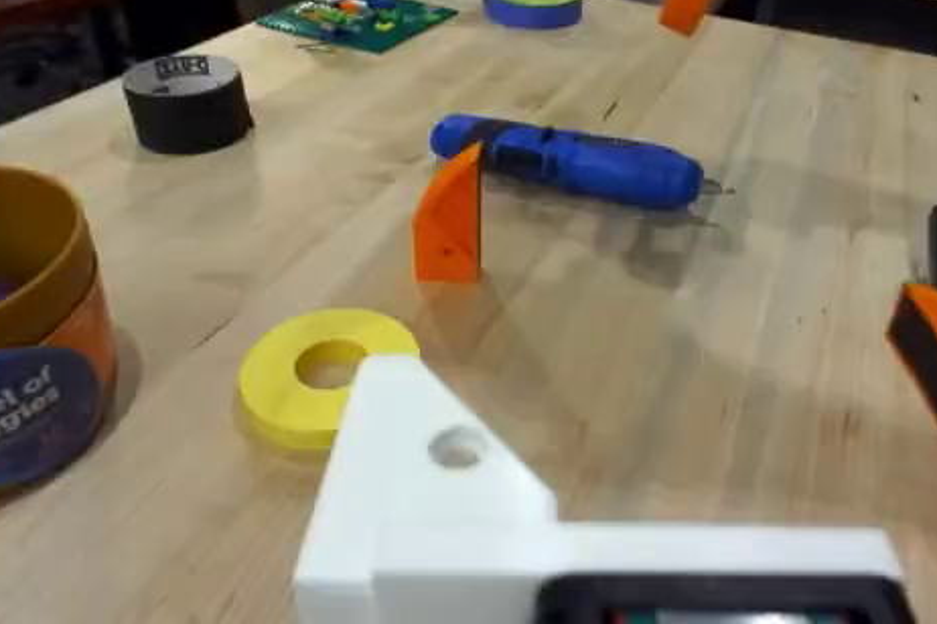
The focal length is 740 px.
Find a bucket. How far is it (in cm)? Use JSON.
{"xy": [1, 361], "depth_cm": 27.8}
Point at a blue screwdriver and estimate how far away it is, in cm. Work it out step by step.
Position in the image: (568, 159)
Edges: (428, 139), (702, 184)
Apparent span = sqrt((702 - 428)^2 + (184 - 139)^2) = 278 px
True span ≈ 20.7 cm
Depth = focal length * true span / apparent span = 740 * 20.7 / 278 = 55.1 cm
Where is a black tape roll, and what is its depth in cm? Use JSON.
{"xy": [187, 102], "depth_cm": 54.9}
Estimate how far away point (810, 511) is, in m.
0.339
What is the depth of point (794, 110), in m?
0.716
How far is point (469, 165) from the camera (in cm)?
41.8
